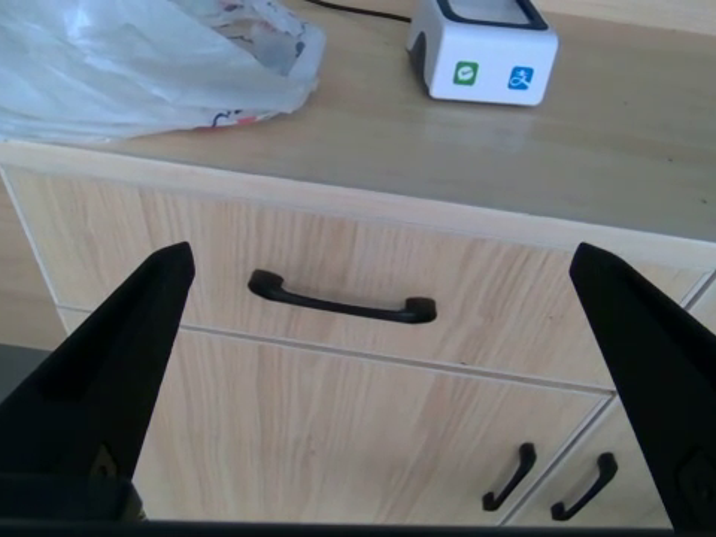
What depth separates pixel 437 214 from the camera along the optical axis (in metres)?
0.28

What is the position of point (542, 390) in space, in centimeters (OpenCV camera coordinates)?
(13.2, 8.7, 35.3)

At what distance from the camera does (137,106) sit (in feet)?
0.90

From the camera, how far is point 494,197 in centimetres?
29.6

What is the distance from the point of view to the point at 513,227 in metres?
0.28

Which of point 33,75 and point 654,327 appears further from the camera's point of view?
point 33,75

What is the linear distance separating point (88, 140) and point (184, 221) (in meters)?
0.07

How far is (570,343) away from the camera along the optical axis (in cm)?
32.1

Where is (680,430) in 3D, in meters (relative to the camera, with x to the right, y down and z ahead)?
(0.056, 0.028, 0.085)

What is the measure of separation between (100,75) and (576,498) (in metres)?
0.51

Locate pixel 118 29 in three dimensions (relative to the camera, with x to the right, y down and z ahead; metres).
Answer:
(-0.133, -0.134, 0.276)

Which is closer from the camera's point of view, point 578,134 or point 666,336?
point 666,336

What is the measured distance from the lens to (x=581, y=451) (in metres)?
0.40

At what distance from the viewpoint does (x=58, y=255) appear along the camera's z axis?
31.2 centimetres

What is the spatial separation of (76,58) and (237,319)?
0.18 metres

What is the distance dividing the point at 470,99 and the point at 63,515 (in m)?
0.38

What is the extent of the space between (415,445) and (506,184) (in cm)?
23.6

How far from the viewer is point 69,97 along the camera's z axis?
26.7 cm

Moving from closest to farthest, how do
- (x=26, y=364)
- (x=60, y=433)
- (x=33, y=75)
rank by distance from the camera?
(x=60, y=433) → (x=33, y=75) → (x=26, y=364)

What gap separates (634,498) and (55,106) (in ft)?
1.79

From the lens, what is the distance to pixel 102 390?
0.261 feet

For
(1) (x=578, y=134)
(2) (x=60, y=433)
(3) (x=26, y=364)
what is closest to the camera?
(2) (x=60, y=433)

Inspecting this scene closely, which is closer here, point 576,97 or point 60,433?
point 60,433
